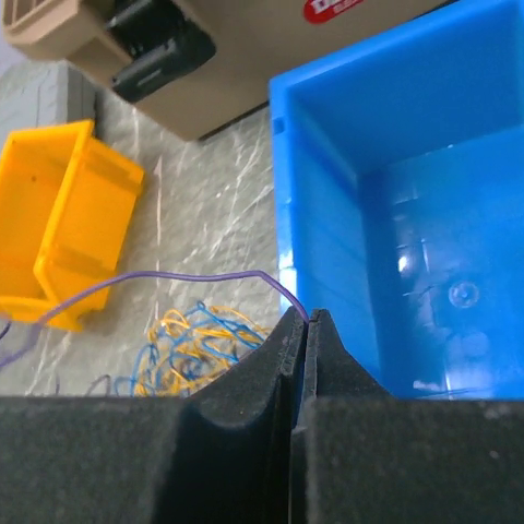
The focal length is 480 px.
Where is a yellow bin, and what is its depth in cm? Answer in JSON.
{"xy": [43, 250], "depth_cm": 38.3}
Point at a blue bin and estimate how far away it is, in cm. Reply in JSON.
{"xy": [457, 246], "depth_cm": 31.8}
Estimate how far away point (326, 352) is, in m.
0.103
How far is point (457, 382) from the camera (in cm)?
29.1
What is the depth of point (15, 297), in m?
0.434
